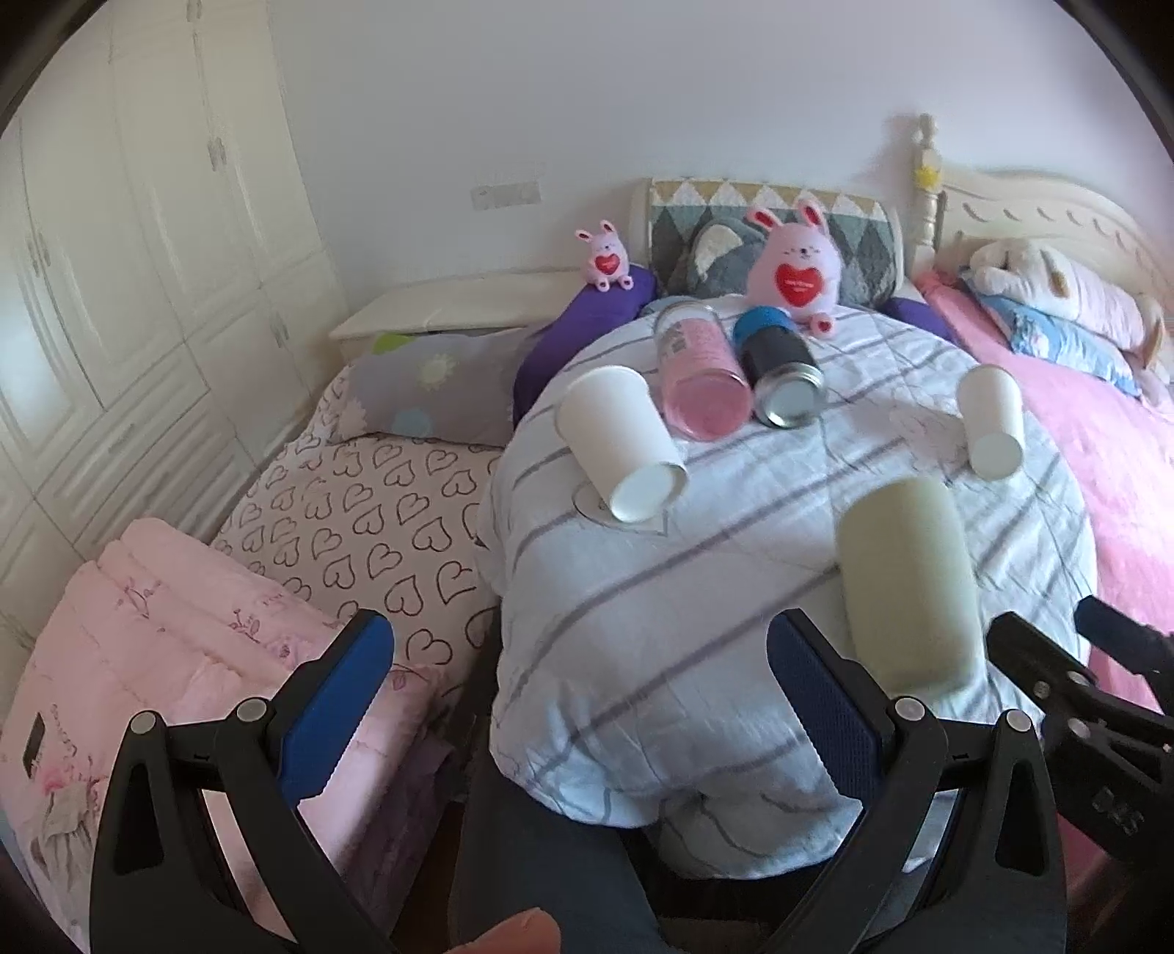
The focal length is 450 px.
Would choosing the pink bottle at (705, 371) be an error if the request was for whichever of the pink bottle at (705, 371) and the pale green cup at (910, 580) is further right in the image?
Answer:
yes
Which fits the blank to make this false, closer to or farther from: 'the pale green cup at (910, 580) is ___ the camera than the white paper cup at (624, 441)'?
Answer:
farther from
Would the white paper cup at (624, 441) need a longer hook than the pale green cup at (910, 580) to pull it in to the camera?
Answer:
yes
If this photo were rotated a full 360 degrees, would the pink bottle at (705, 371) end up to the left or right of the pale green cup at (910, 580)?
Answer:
left
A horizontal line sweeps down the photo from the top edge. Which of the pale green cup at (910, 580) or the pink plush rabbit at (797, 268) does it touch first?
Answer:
the pink plush rabbit
